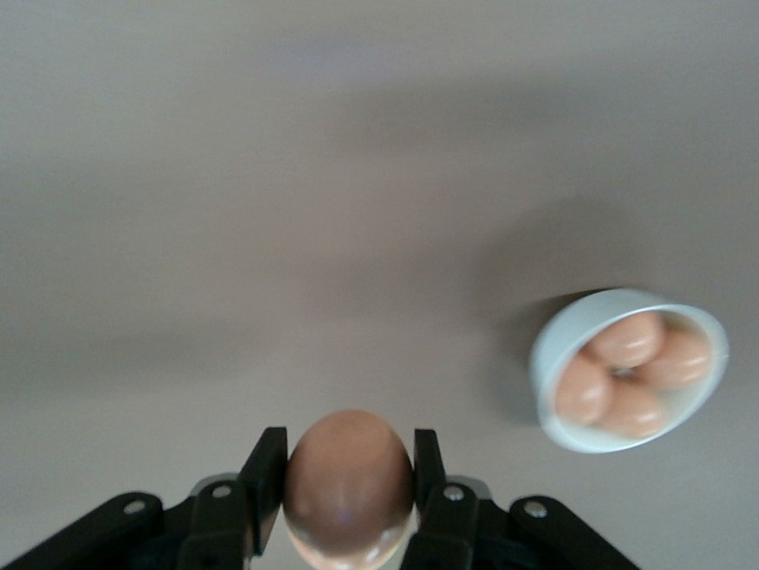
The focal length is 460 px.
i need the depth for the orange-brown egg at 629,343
10.9 inches
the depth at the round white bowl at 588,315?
11.6 inches
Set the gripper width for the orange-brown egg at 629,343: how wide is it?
1.8 inches
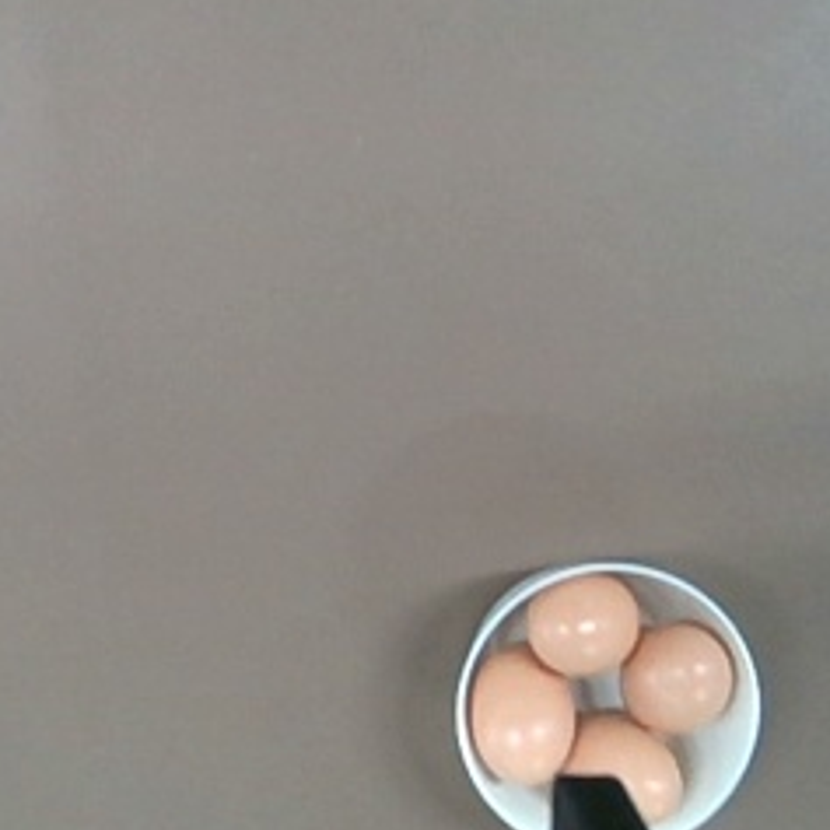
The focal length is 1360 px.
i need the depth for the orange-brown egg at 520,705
20.7 inches
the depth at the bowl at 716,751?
21.1 inches
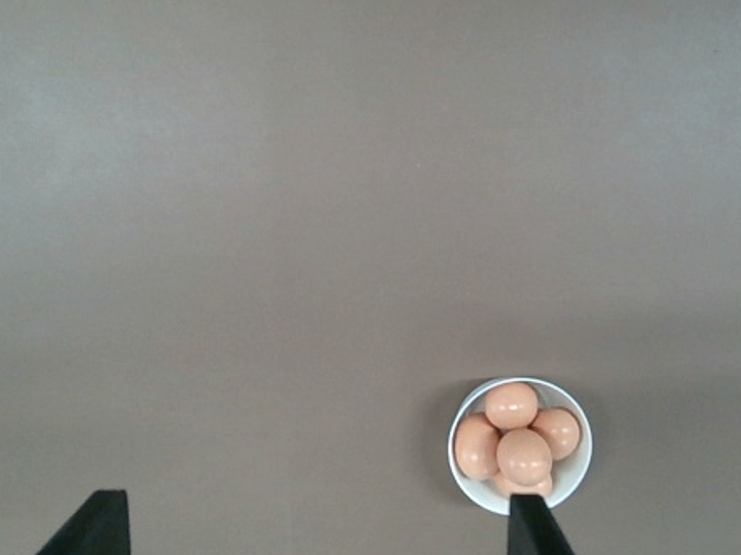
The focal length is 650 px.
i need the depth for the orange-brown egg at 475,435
20.8 inches
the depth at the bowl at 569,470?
21.2 inches
